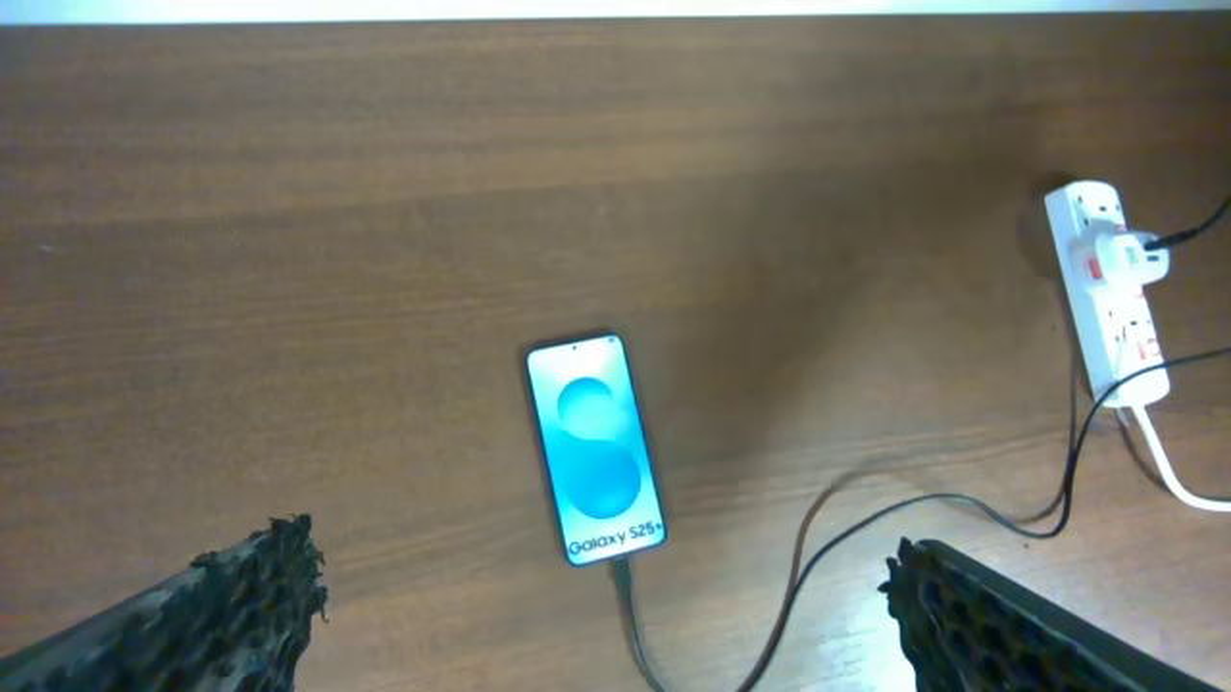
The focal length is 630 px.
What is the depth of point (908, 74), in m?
0.60
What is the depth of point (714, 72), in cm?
54.8
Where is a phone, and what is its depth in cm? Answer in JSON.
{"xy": [591, 435], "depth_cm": 45.7}
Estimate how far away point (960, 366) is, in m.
0.55
